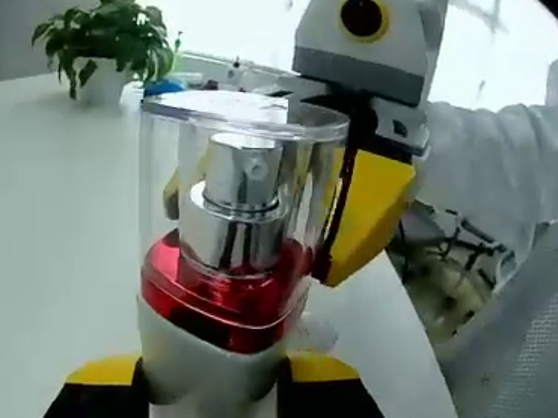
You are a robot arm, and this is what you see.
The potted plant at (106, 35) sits 0.579 m from the camera.
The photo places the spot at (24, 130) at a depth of 0.431 m.
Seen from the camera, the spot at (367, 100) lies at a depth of 0.168 m.
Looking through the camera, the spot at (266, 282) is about 0.070 m away.
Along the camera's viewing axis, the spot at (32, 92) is 0.703 m out.
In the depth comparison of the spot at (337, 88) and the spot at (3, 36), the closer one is the spot at (337, 88).
